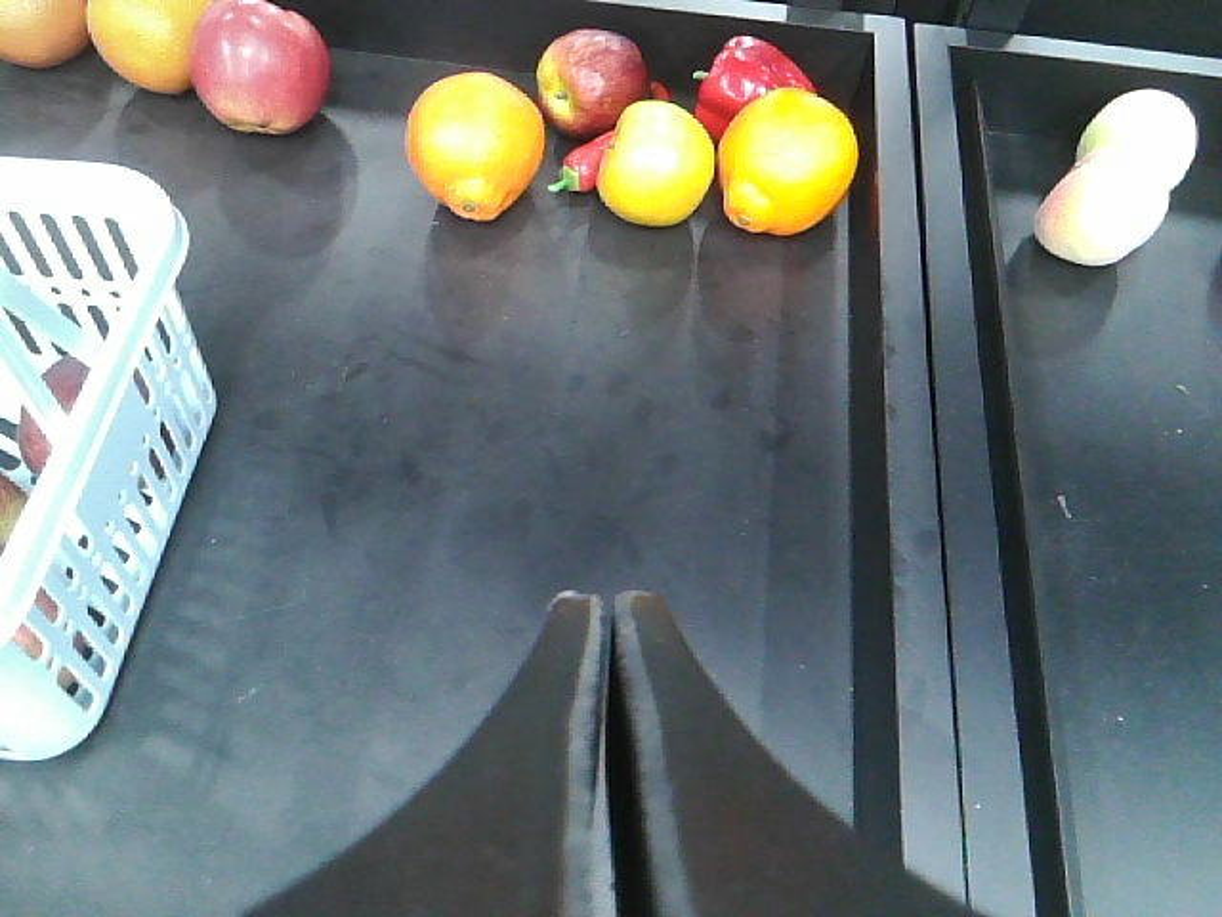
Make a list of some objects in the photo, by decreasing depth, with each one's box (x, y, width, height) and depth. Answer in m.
orange fruit: [88, 0, 124, 94], 0.685 m
red chili pepper: [693, 36, 122, 105], 0.681 m
red chili pepper: [548, 128, 67, 65], 0.675 m
red apple: [537, 29, 114, 110], 0.675 m
yellow apple: [1077, 88, 120, 101], 0.659 m
red apple: [191, 0, 141, 134], 0.654 m
orange fruit: [596, 99, 120, 128], 0.622 m
orange fruit: [718, 88, 141, 147], 0.616 m
orange fruit: [405, 71, 141, 151], 0.616 m
red apple: [0, 474, 27, 80], 0.474 m
white plastic basket: [0, 157, 216, 603], 0.404 m

